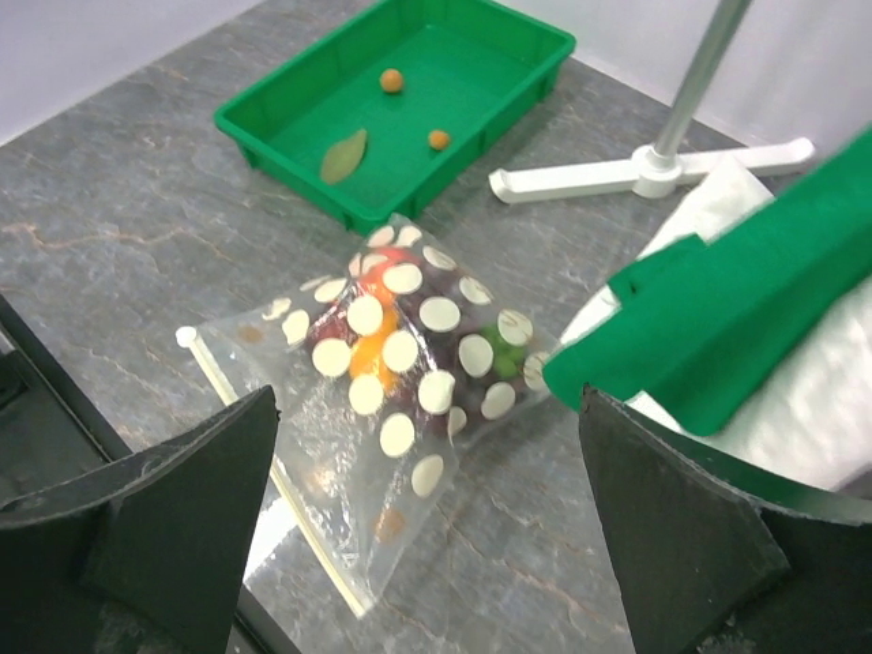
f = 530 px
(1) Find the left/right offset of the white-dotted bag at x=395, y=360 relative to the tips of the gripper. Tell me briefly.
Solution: 0.024m left to line up with the white-dotted bag.
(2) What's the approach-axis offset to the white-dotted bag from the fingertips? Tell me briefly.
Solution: Estimated 0.150m.
